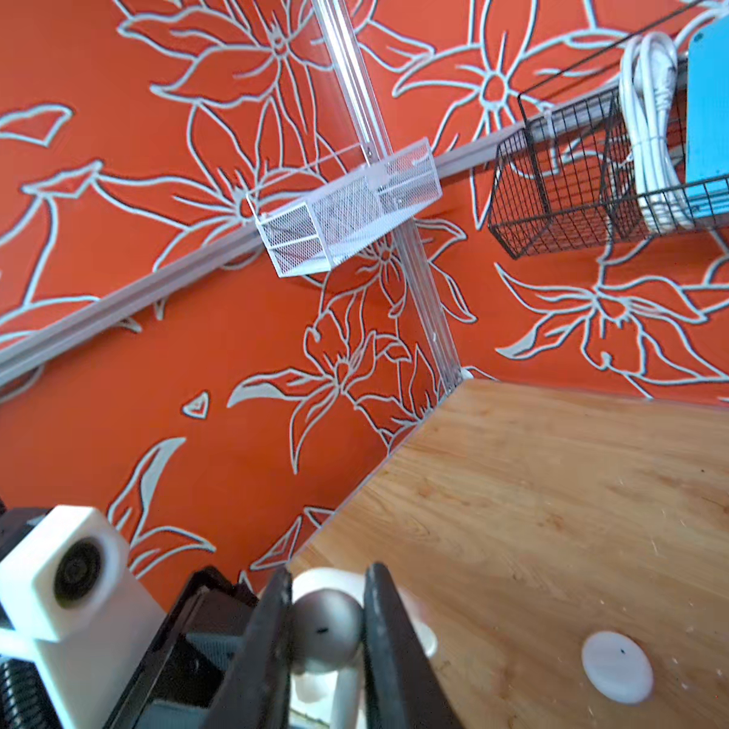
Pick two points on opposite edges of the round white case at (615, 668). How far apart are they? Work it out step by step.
Real size ~ 5.0 cm
Edges: (591, 682), (645, 652)
Size in the image = sqrt((645 - 591)**2 + (682 - 652)**2) = 62 px
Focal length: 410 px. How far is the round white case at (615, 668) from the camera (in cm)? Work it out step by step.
Depth = focal length * real size / size in the image = 410 * 5.0 / 62 = 33.1 cm
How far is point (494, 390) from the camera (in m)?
0.774
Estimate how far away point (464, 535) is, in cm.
53.2
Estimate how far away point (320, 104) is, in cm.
69.5
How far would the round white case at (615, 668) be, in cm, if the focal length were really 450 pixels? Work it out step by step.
Depth = focal length * real size / size in the image = 450 * 5.0 / 62 = 36.3 cm
